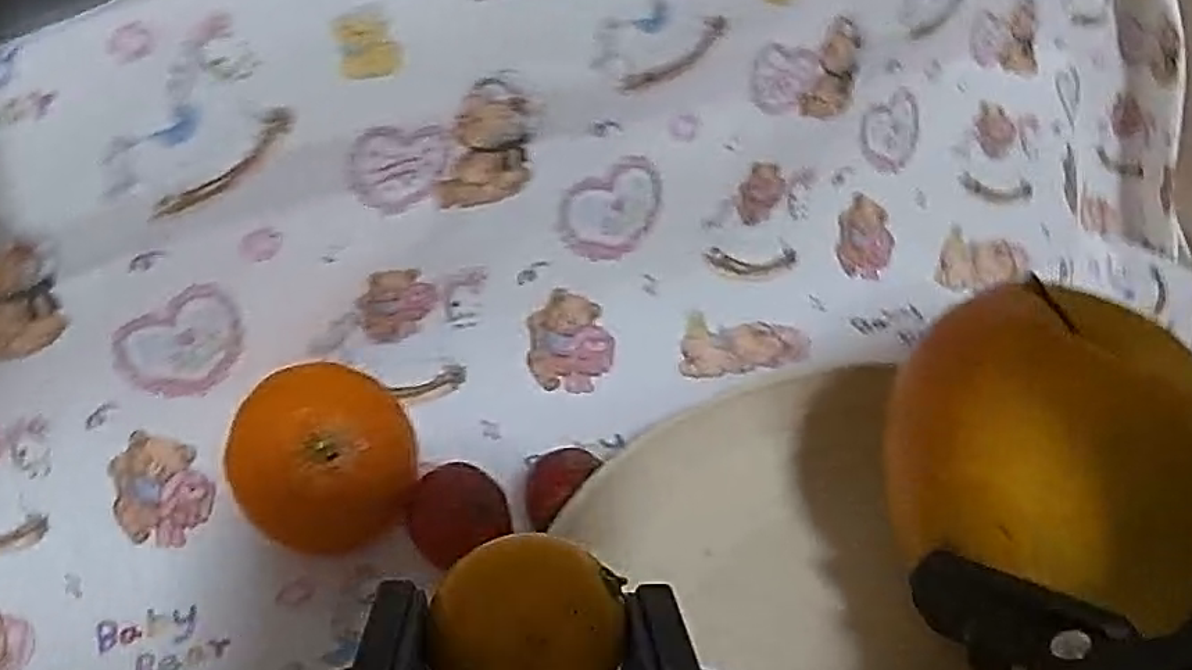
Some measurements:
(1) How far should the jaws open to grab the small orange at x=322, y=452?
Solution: 4.9cm
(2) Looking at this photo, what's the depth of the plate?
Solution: 20.9cm
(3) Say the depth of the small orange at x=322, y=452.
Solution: 20.4cm
